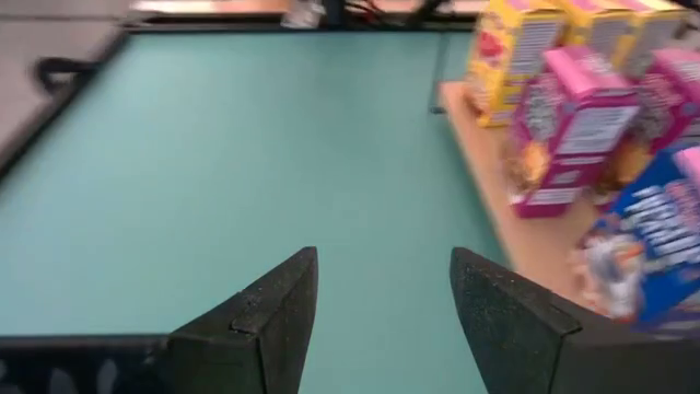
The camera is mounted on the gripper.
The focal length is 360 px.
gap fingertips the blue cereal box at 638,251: 7.2 inches
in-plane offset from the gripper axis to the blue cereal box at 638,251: 6.1 inches to the right, 1.7 inches down
